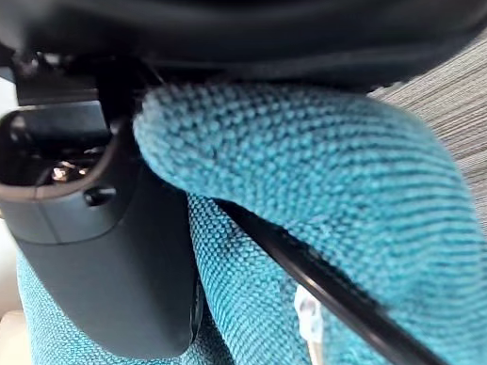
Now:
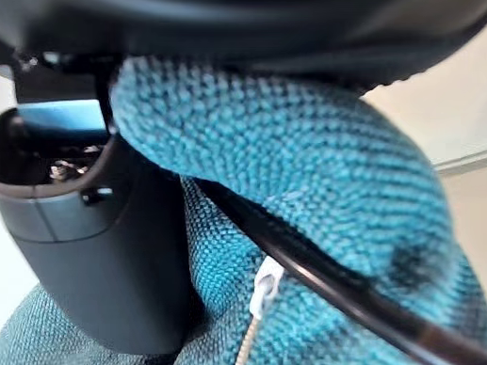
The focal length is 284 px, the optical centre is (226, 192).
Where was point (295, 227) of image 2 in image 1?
moved
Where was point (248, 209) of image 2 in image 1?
moved
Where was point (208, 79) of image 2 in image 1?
moved
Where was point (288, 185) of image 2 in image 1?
moved
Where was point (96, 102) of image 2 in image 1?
moved
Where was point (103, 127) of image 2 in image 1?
moved
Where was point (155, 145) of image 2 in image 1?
moved
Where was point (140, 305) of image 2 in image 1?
moved
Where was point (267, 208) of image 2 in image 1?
moved
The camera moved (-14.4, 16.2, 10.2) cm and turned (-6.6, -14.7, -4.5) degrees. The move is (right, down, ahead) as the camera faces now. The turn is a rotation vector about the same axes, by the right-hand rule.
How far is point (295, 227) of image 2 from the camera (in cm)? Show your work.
In image 1: it moved, so can't triangulate
Estimated depth: about 5.8 cm
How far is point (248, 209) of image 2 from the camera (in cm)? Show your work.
In image 1: it moved, so can't triangulate
Estimated depth: about 6.2 cm
